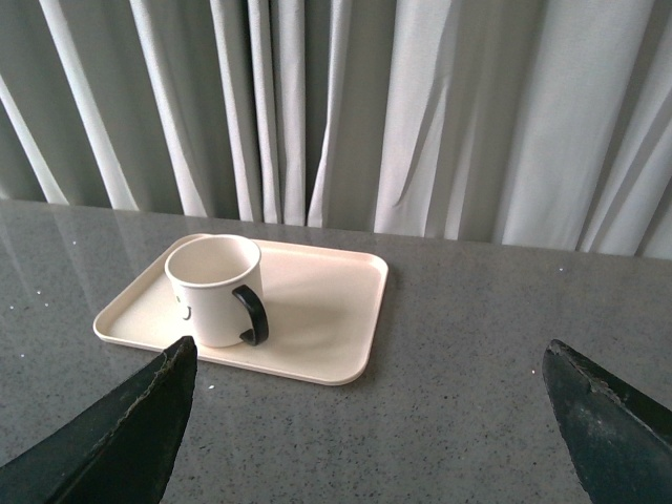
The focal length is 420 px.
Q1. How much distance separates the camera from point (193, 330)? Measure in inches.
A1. 16.6 inches

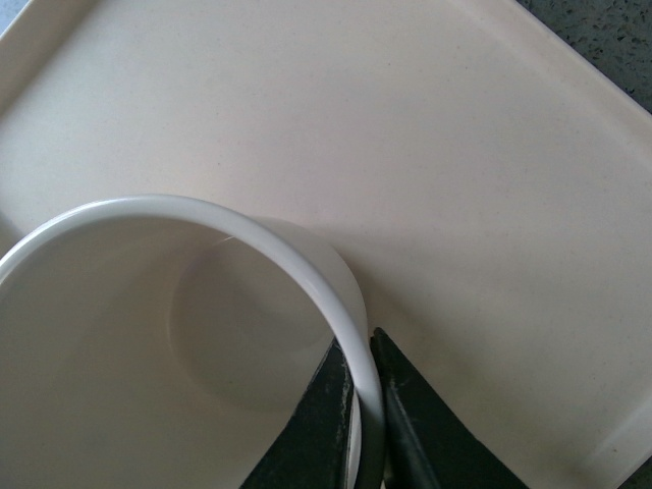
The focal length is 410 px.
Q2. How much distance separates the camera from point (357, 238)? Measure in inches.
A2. 6.6 inches

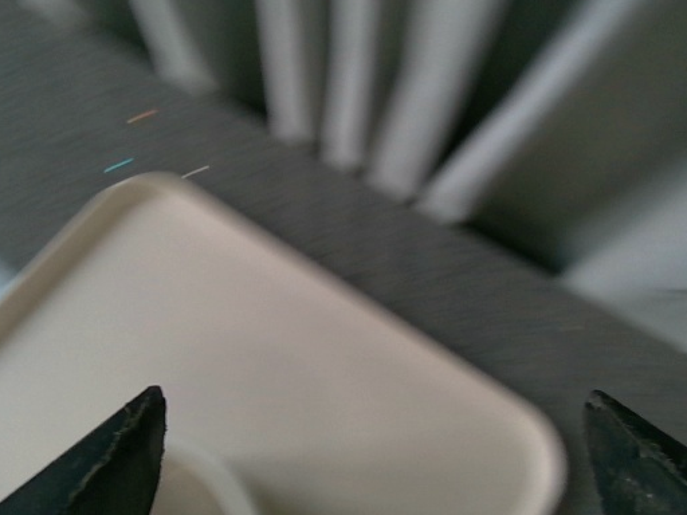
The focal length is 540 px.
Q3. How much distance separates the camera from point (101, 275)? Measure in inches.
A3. 12.3 inches

